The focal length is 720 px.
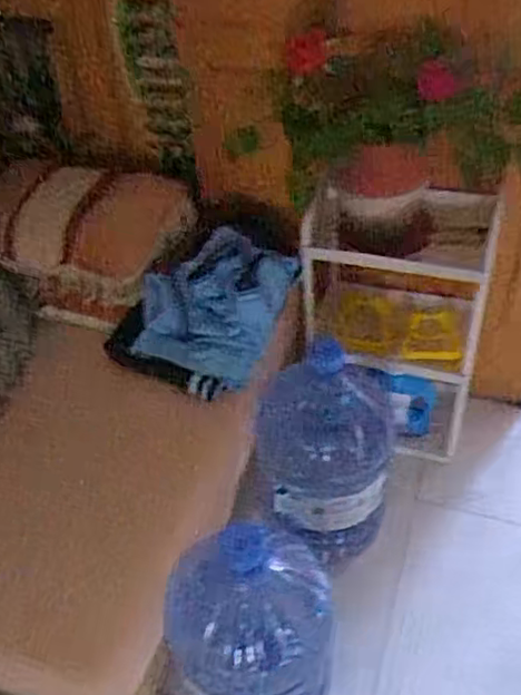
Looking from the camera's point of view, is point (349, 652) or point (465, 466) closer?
point (349, 652)

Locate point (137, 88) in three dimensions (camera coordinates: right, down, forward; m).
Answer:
(-0.216, -0.454, 1.291)

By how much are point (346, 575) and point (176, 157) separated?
84.9 centimetres

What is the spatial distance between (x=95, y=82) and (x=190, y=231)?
1.003 ft

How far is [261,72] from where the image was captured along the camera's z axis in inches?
44.39

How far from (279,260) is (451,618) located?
0.74 metres

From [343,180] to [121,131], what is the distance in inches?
16.78

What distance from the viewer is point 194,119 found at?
131.8 cm

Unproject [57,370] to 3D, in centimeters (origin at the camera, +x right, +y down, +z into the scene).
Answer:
(-35.4, 4.0, 125.3)

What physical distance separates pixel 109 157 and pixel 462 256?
0.67 m

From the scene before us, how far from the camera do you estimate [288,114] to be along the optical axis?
3.793 ft

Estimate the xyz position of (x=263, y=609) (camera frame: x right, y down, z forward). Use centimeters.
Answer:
(0.4, 34.9, 94.8)

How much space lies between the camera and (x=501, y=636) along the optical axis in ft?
4.35

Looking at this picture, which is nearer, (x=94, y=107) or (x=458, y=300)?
(x=94, y=107)

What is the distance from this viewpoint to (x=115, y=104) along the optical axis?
1.31 m

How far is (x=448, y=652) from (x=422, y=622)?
69 mm

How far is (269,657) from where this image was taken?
38.03 inches

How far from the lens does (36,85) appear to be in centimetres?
129.4

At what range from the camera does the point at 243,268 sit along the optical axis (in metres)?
1.25

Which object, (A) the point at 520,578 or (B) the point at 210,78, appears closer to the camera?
(B) the point at 210,78

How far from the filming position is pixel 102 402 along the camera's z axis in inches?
50.65
